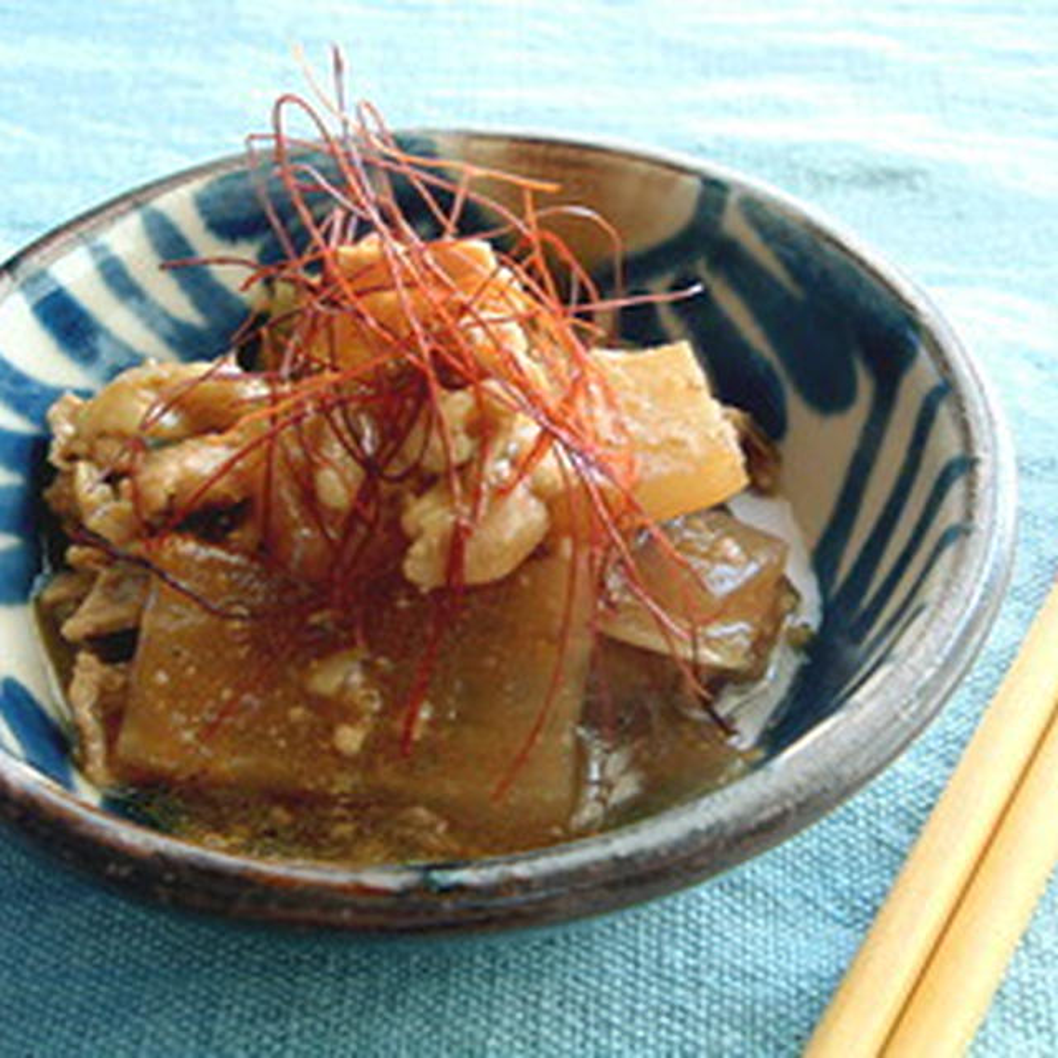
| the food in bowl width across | 9.8 cm |
